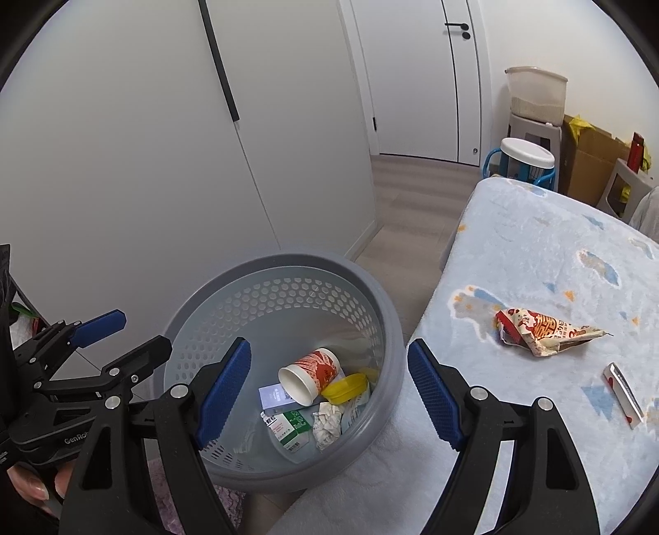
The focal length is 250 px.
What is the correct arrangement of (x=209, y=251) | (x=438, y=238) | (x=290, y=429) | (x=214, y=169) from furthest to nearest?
(x=438, y=238) → (x=209, y=251) → (x=214, y=169) → (x=290, y=429)

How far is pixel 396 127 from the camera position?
62.03 inches

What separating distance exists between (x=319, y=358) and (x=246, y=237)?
323mm

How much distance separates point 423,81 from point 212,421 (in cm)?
185.9

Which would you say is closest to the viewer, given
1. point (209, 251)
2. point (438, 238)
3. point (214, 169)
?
point (214, 169)

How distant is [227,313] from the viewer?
1.067 feet

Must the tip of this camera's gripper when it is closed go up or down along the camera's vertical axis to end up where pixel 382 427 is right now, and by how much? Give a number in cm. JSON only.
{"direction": "down", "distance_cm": 7.1}

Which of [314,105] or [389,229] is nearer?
[314,105]

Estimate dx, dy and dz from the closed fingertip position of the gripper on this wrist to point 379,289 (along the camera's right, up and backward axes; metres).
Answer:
(0.046, 0.023, -0.105)

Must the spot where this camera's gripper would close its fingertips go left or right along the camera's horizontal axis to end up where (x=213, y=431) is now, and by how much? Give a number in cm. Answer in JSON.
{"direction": "left", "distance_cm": 3.9}

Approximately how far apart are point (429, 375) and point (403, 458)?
104 millimetres

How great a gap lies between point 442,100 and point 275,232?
148.7 centimetres

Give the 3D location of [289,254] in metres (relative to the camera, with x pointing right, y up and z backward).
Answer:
(-0.049, 0.025, -0.305)

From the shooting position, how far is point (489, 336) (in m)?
0.19

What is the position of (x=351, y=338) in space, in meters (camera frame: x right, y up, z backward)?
(0.030, -0.087, -0.338)

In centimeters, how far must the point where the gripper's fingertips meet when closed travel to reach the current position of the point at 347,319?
19.3

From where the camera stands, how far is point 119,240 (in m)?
0.31

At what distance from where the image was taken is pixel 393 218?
1.16 m

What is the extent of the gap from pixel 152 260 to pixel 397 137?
1804 millimetres

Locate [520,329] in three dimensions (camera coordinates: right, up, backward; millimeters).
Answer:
(155, -44, -159)

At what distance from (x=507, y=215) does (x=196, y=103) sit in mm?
561

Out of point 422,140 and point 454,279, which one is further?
point 422,140

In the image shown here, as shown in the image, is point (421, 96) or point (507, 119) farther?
point (421, 96)

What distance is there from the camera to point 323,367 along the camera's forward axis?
1.202 feet

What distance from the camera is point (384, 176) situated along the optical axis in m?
1.51

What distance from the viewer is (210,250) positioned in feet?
1.56

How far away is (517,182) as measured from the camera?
375mm
